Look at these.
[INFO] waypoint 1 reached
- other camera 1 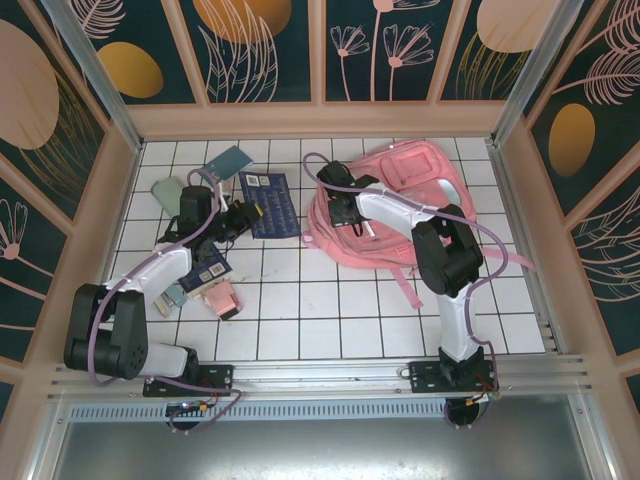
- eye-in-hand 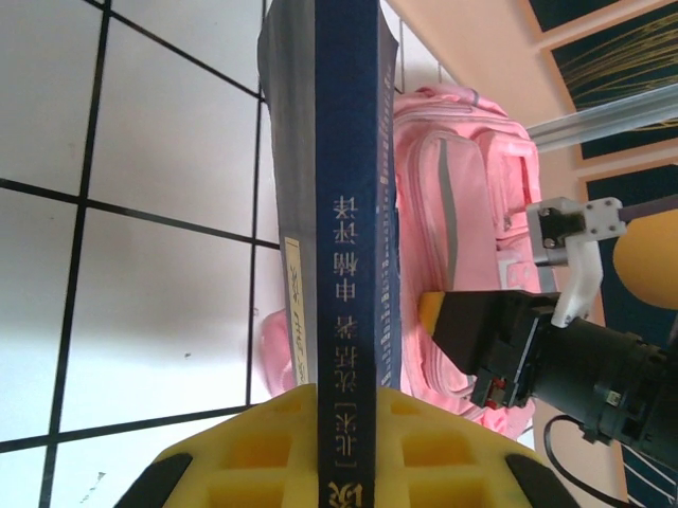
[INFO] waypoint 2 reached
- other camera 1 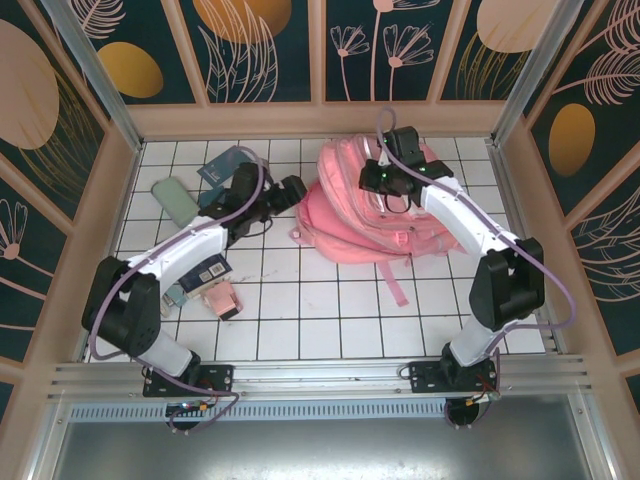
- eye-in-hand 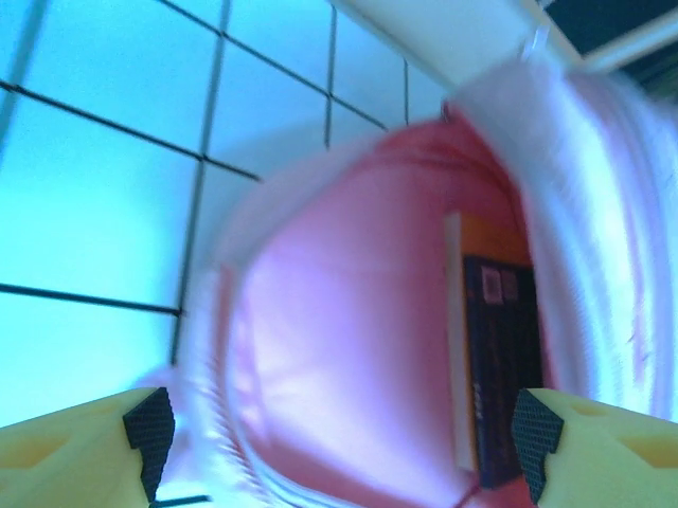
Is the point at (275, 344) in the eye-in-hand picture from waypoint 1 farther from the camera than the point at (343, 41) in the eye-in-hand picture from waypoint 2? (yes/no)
No.
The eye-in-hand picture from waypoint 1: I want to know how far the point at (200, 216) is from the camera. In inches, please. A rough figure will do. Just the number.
9
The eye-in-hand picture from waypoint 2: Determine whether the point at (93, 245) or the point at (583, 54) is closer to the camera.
point at (93, 245)
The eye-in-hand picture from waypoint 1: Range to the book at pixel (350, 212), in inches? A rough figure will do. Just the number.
2
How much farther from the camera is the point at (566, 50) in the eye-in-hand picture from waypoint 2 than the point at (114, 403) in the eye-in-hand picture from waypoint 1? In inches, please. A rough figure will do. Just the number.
12
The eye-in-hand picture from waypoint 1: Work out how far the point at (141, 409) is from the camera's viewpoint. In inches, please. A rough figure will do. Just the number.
8
